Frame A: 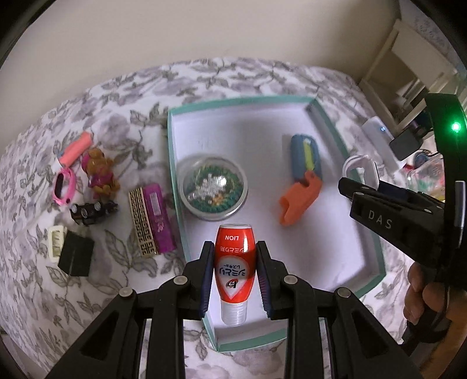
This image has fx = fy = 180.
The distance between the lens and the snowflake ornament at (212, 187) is 18.1 centimetres.
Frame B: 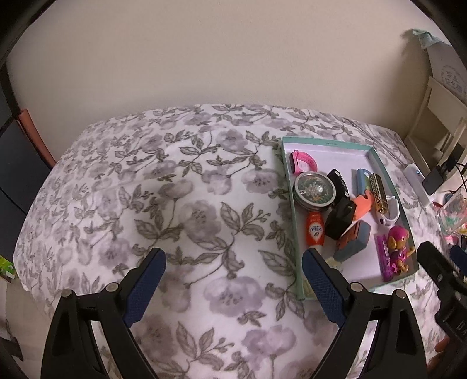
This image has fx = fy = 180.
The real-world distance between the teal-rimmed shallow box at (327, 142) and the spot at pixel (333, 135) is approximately 8.5 centimetres.
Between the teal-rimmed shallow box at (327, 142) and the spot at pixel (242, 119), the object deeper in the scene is the spot at pixel (242, 119).
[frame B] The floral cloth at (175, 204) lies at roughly 30.0 centimetres from the camera.
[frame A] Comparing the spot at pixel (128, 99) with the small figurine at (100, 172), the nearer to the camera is the small figurine at (100, 172).
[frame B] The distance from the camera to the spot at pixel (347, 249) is 18.2 centimetres.
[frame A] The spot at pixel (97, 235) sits 18.0 centimetres from the camera.
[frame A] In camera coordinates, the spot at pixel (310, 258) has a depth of 18.8 centimetres.
